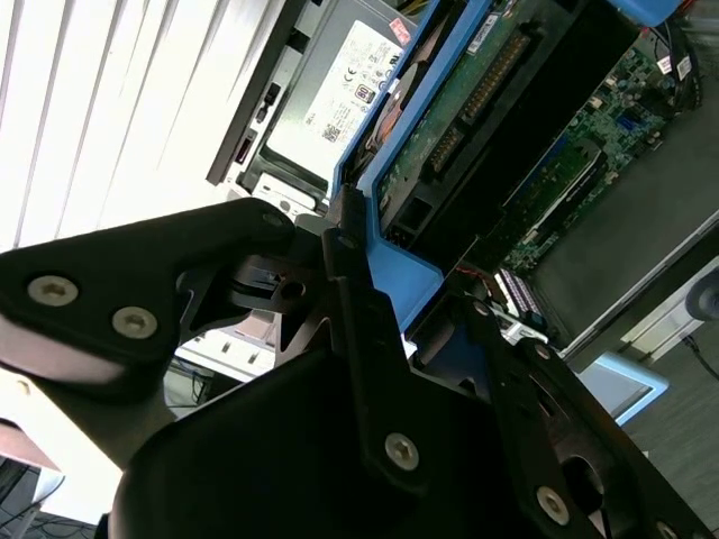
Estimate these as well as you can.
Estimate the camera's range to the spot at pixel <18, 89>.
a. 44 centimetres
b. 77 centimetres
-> a
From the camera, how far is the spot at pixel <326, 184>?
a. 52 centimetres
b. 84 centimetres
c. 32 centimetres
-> c
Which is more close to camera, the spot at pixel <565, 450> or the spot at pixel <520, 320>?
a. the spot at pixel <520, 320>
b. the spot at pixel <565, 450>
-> b
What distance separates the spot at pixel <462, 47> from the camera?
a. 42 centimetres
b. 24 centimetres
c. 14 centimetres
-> c
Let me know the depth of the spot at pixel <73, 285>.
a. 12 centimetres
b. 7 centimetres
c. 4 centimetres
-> b
